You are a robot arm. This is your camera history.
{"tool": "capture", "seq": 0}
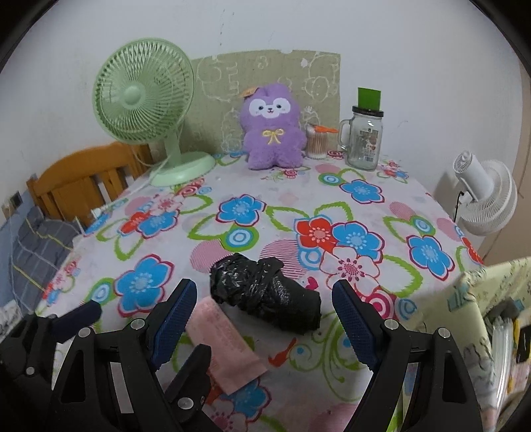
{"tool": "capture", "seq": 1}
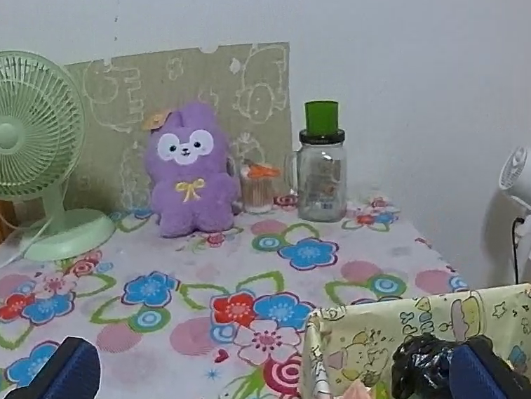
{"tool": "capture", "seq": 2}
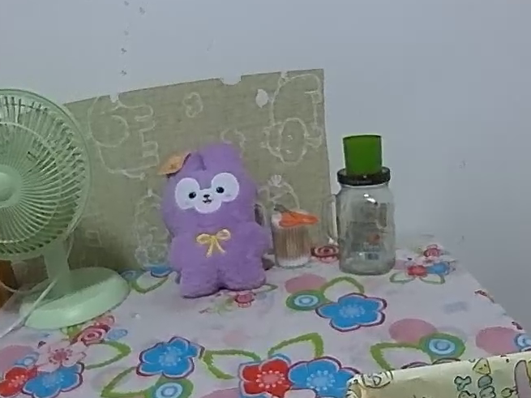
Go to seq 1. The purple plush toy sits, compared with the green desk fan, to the right in the photo.
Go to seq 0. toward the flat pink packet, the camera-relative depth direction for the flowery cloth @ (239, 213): closer
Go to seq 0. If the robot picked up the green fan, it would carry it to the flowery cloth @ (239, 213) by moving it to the right in the frame.
